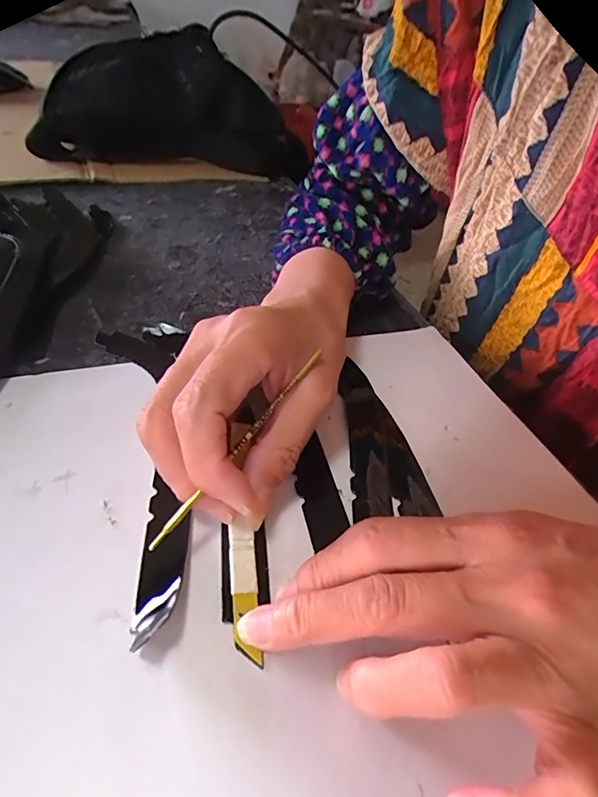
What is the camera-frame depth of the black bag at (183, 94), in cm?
53.2
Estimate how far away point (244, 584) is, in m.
0.178
